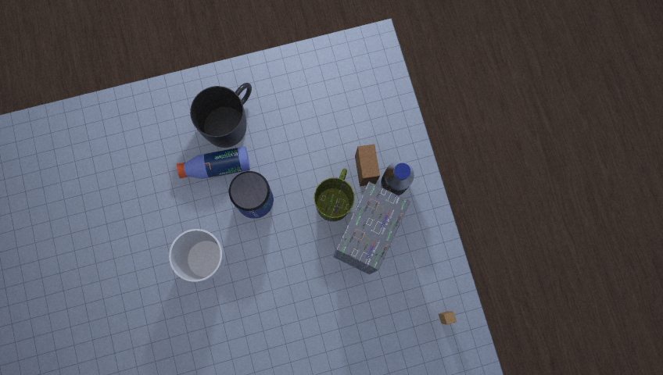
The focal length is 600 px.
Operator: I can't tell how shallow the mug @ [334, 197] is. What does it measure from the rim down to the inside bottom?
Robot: ~8.0cm
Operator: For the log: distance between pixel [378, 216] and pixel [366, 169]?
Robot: ~14.0cm
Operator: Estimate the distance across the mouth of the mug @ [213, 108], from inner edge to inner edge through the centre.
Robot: ~9.5cm
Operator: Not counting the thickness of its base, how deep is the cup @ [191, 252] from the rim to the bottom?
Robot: ~10.3cm
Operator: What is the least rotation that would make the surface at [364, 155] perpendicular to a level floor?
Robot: ~90°
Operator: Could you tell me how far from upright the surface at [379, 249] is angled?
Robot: ~90°
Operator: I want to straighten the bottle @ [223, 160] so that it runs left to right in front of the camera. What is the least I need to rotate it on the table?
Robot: ~11°
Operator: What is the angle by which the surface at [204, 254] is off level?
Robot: ~0°
